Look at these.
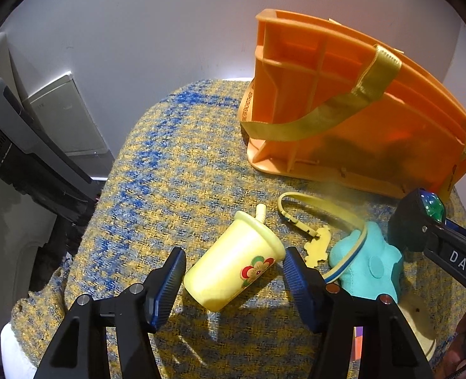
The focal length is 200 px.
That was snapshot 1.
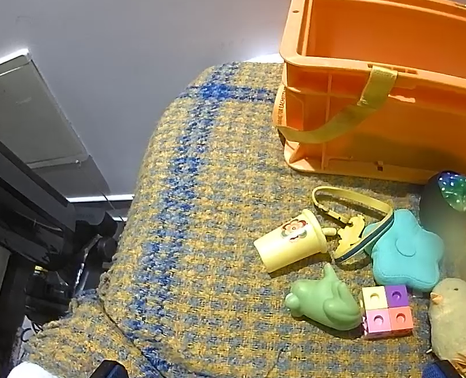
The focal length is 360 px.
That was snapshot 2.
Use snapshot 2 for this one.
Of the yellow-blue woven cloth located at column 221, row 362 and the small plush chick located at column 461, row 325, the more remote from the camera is the yellow-blue woven cloth.
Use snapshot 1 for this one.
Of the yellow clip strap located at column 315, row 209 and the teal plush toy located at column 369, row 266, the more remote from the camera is the yellow clip strap.
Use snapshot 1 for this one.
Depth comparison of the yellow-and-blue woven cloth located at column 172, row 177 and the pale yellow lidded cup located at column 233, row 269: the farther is the yellow-and-blue woven cloth.
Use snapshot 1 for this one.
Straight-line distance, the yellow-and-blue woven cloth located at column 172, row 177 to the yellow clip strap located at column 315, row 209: 0.139 m.
